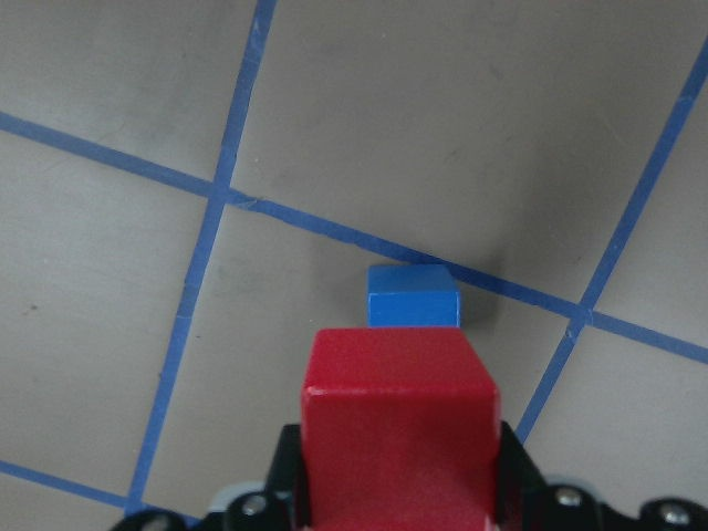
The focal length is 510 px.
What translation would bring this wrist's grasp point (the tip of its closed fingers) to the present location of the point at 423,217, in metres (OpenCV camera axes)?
(0.026, -0.087, 0.146)

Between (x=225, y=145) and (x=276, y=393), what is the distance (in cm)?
16.2

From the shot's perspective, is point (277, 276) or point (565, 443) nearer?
point (277, 276)

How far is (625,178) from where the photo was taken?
0.978 ft

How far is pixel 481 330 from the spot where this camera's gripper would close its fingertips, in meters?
0.179

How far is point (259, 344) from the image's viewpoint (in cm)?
33.0

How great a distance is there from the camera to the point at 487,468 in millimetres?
130

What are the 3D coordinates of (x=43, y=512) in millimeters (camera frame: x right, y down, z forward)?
(-231, 182, 369)

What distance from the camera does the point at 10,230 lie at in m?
0.310

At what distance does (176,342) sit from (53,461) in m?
0.133

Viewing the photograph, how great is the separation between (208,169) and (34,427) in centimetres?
22.1

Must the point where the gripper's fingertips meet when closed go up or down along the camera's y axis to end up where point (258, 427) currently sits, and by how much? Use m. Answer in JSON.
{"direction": "down", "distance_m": 0.052}

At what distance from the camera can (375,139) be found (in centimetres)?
29.3

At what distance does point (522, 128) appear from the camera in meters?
0.291

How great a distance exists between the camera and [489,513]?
0.132 m

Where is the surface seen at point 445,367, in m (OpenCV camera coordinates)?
(0.023, 0.029, 0.138)

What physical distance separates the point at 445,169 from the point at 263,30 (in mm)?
127

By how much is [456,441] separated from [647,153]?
0.797ft

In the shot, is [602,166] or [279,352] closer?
[602,166]

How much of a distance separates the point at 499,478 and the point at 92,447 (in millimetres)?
319

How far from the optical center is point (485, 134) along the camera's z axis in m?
0.292

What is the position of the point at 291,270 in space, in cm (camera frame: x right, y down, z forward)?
(-4.3, 0.5, 31.6)

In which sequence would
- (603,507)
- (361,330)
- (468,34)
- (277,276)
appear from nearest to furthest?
(603,507) → (361,330) → (468,34) → (277,276)

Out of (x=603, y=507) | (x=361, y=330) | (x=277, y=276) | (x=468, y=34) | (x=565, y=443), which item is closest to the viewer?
(x=603, y=507)

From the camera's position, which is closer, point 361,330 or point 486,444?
point 486,444

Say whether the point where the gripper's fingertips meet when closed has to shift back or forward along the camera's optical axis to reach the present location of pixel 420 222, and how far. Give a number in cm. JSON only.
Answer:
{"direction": "forward", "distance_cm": 14.7}

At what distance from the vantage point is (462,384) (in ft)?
0.423
